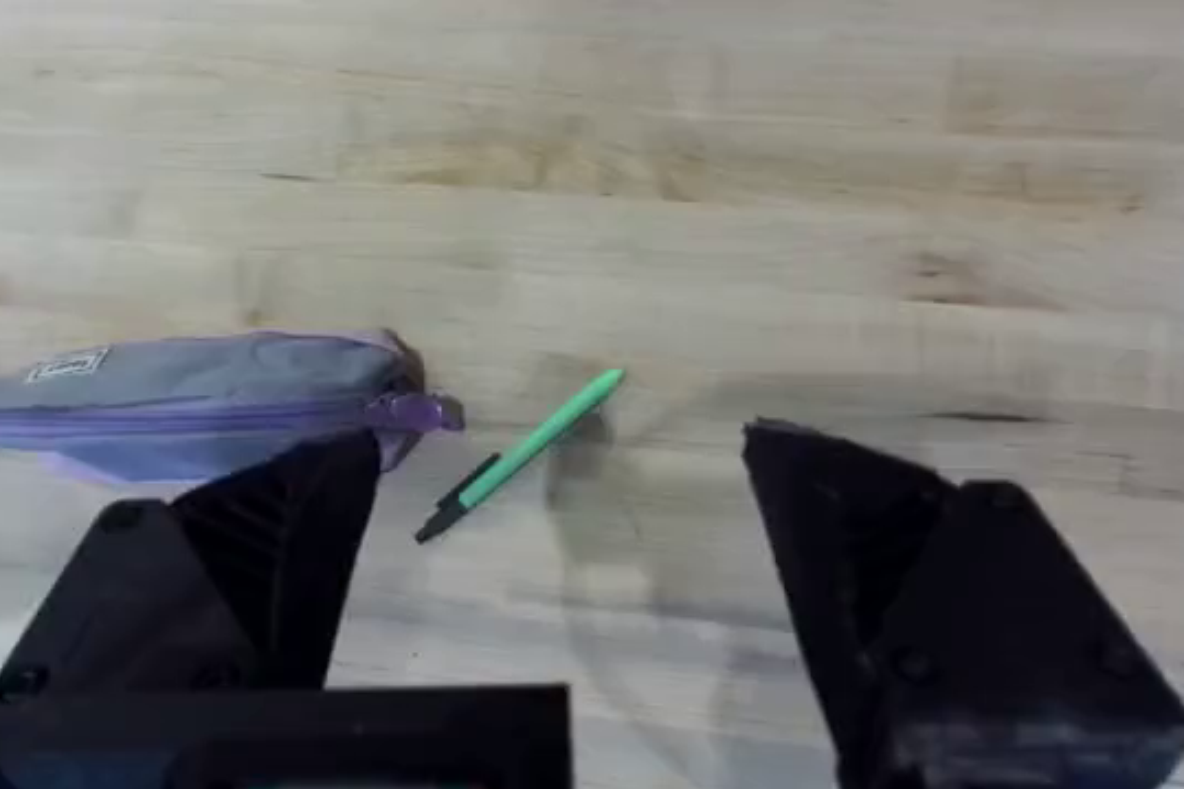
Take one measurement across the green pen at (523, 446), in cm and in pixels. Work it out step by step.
Actual size ≈ 14.4 cm
Edges: (416, 536), (618, 369)
Apparent size = √((618 - 416)² + (536 - 369)²) = 262 px
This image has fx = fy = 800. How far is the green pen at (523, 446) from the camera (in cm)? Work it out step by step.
Depth = focal length · actual size / apparent size = 800 · 14.4 / 262 = 44.0 cm
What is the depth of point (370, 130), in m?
0.466
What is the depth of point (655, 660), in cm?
42.8
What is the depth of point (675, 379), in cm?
43.6
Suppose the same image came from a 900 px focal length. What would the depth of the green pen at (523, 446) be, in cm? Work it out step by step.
Depth = focal length · actual size / apparent size = 900 · 14.4 / 262 = 49.5 cm
